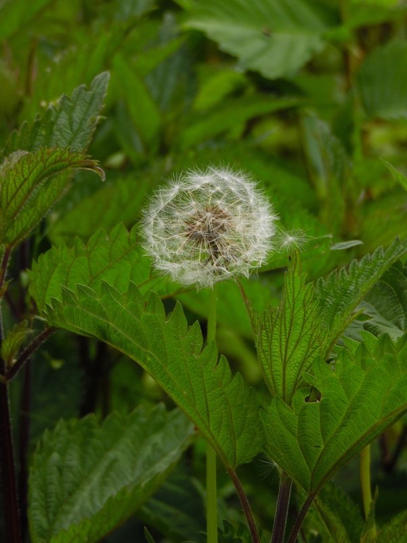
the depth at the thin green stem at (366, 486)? The camera depth at the thin green stem at (366, 486) is 0.357 metres.
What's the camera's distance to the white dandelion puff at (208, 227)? The camera's distance to the white dandelion puff at (208, 227) comes out to 0.334 metres.
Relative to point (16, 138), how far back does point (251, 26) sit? The depth of point (251, 26) minus the depth of point (16, 138) comes out to 0.220 metres.
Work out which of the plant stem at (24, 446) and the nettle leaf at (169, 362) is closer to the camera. Depth-wise, of the plant stem at (24, 446) and the nettle leaf at (169, 362), the nearer is the nettle leaf.
